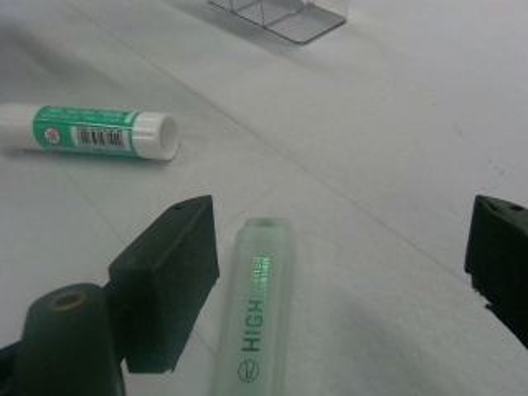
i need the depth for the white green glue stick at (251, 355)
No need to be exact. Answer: About 12 centimetres.
